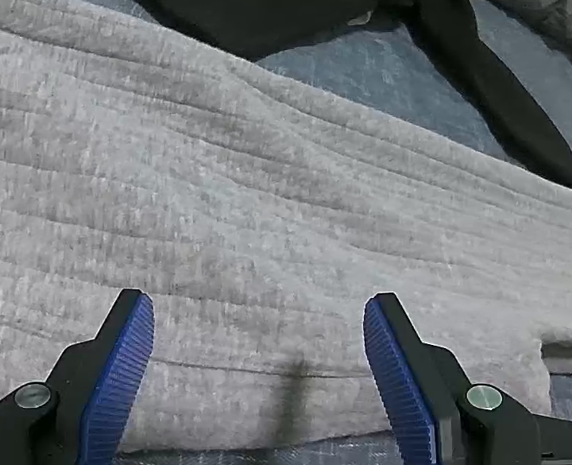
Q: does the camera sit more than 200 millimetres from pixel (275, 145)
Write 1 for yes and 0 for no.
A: 1
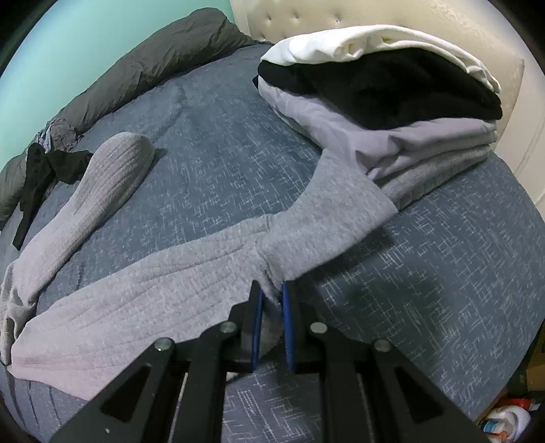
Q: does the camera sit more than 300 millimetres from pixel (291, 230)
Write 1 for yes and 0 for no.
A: 0
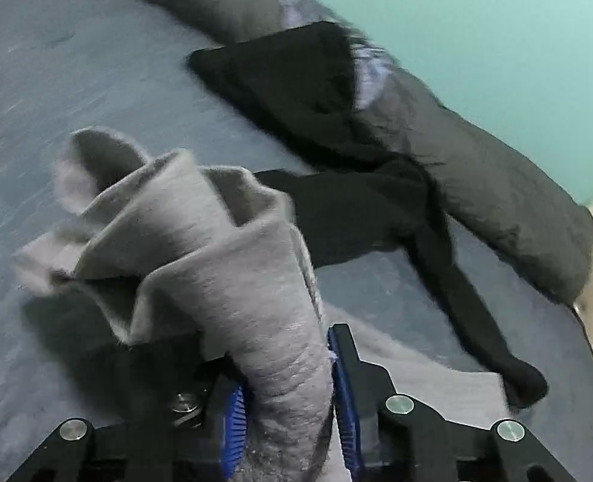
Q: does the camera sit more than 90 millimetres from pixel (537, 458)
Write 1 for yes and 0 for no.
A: 0
